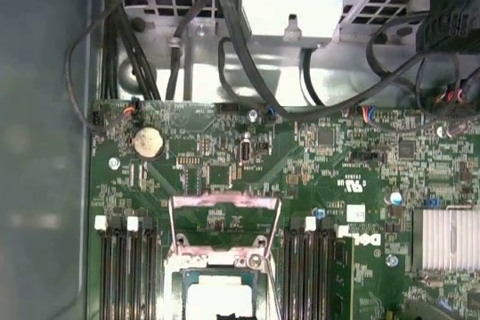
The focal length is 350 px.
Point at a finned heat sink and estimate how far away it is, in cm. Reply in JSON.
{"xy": [449, 238], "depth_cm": 24.1}
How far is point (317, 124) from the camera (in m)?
0.249
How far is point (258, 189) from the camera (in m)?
0.246
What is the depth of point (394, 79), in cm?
24.4
